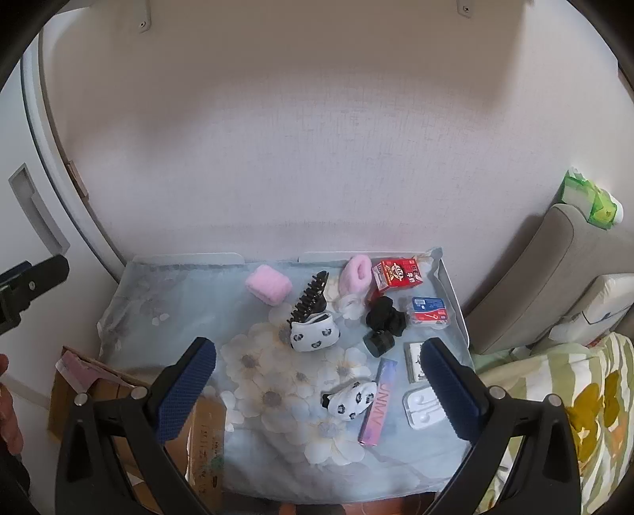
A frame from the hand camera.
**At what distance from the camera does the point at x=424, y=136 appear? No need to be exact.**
25 cm

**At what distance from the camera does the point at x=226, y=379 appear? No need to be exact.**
30 cm

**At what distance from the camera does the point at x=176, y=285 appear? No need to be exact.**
40 cm

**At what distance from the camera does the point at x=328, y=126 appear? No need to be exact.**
24 cm

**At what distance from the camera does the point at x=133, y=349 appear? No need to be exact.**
31 cm

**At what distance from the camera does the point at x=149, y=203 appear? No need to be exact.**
30 cm

